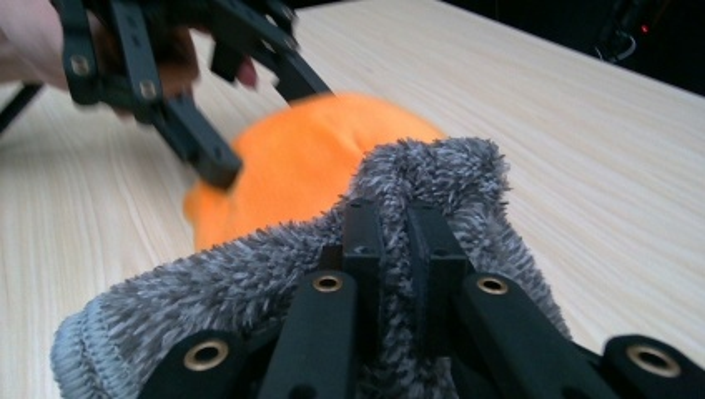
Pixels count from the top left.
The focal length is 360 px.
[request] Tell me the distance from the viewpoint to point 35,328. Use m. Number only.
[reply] 0.179
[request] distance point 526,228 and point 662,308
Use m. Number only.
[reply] 0.079
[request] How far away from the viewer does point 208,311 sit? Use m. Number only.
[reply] 0.082
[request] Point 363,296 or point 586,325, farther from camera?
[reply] point 586,325
